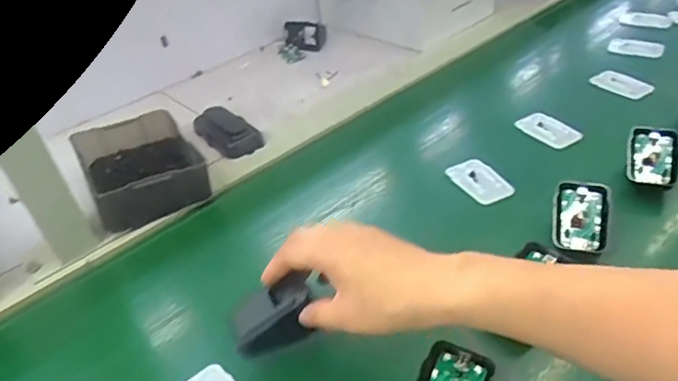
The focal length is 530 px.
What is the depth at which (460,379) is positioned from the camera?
345 mm

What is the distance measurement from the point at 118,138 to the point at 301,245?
384mm

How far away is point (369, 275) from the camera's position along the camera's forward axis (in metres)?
0.307

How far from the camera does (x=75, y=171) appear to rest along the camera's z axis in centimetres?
56.8

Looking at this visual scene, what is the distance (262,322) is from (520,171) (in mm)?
389

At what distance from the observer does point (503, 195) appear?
53.0 centimetres

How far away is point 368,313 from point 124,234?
0.319 meters

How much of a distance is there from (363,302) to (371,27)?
0.627 meters

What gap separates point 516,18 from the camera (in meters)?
0.895

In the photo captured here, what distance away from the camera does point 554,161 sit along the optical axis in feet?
1.947

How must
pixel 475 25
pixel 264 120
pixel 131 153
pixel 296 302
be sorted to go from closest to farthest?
1. pixel 296 302
2. pixel 131 153
3. pixel 264 120
4. pixel 475 25

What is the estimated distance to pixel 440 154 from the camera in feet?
2.119

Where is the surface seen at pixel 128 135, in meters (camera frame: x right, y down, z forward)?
(-0.253, -0.066, 0.632)

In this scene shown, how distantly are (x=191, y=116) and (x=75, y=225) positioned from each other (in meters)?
0.256

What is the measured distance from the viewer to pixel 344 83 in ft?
2.394

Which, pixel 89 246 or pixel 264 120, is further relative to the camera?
pixel 264 120

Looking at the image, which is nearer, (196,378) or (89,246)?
(196,378)

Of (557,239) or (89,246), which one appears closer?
(557,239)

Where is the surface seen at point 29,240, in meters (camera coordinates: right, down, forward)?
(-0.308, 0.050, 0.523)

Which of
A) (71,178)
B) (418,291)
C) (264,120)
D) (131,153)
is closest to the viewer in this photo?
(418,291)

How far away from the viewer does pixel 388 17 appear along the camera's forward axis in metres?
0.804

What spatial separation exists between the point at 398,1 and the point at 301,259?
54.7 cm

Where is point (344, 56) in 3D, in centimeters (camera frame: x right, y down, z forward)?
(0.8, -20.5, 80.3)
